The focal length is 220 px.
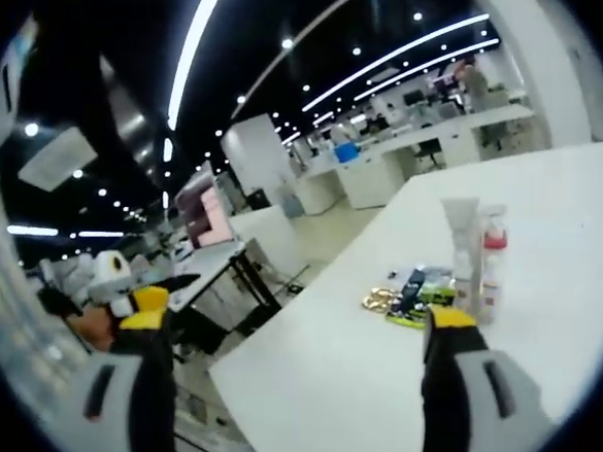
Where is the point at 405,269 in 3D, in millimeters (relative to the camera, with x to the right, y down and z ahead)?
(235, 100, 441)

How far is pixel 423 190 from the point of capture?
77.6cm

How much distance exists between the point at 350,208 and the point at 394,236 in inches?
111.01

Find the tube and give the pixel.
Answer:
(463, 251)

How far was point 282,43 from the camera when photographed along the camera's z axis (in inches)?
81.49

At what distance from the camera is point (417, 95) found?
401.6 centimetres

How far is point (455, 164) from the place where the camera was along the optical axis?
1.712m

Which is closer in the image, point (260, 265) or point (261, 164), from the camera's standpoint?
point (260, 265)

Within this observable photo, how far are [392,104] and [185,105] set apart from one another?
5.055m

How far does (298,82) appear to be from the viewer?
3983 millimetres

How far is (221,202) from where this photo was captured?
540mm

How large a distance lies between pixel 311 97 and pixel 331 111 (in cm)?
69.6

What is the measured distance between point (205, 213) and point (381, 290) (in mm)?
521

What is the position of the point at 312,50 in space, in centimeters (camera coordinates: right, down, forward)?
(21.4, -307.7, 287.1)

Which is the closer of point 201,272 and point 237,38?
point 201,272

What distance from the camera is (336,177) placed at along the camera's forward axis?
3.933 meters

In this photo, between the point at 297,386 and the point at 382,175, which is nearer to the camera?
the point at 297,386

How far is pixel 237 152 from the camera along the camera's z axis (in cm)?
443.6
